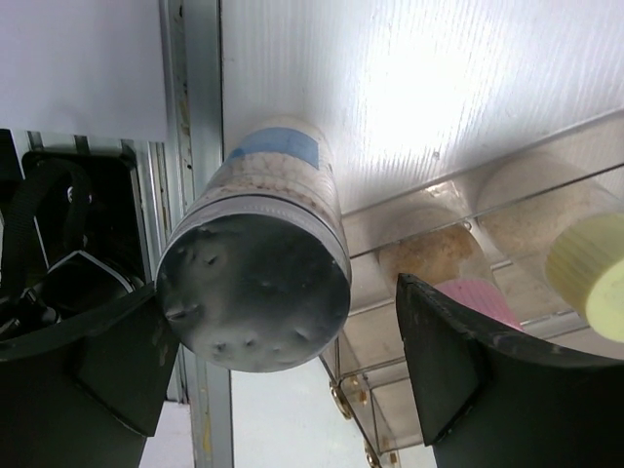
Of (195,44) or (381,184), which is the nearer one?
(195,44)

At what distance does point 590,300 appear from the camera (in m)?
0.152

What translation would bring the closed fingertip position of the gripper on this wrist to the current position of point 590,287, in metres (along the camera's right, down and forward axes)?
(0.119, 0.003, 0.002)

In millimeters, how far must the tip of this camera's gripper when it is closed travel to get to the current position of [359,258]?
131

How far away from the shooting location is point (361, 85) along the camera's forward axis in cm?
22.3

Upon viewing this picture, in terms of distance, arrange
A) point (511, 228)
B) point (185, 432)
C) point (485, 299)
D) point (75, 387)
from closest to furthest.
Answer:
1. point (75, 387)
2. point (485, 299)
3. point (511, 228)
4. point (185, 432)

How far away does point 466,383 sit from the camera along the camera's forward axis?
0.083 metres

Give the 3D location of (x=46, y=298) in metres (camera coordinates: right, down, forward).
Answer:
(-0.149, 0.035, 0.218)

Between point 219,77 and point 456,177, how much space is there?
15.9cm

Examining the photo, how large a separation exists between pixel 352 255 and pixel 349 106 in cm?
10.1

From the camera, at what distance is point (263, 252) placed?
107 millimetres

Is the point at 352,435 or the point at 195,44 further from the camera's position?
the point at 352,435

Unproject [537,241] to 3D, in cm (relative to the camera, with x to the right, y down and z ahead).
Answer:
(11.3, 0.2, 18.4)

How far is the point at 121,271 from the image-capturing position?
0.880 feet

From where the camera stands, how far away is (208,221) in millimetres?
104

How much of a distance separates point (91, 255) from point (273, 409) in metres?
0.202

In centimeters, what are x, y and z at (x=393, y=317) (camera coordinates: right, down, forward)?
(6.8, 6.1, 29.4)

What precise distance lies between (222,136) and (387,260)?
0.431 ft

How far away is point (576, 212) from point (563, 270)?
30mm

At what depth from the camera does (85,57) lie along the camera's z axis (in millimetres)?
215

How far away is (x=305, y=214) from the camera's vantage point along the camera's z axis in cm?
11.2

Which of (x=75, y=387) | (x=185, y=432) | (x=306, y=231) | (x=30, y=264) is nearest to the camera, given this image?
(x=75, y=387)

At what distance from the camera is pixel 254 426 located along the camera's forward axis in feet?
1.163

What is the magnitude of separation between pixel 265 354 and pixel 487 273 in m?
0.134

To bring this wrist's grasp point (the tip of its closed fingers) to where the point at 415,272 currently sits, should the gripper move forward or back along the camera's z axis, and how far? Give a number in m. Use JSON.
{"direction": "forward", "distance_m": 0.059}

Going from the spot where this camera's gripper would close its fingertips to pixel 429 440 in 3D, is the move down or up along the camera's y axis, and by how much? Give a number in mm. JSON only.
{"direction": "down", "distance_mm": 41}

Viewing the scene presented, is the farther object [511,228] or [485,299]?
[511,228]
